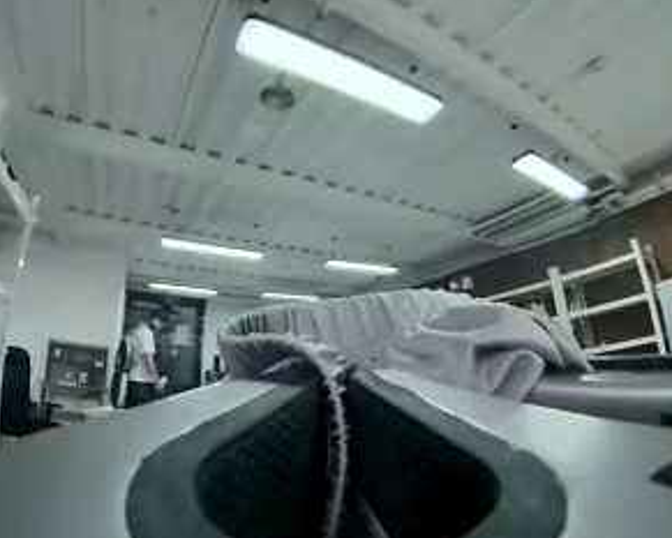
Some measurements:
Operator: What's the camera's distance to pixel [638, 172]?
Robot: 329.3 centimeters.
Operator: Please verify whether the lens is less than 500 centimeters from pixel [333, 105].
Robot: Yes.
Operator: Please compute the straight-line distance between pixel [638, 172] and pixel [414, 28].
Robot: 367.7 centimeters.
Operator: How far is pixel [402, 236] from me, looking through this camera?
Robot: 466.1 centimeters.
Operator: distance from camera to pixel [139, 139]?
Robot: 251.7 centimeters.
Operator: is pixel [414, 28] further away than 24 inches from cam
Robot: Yes.
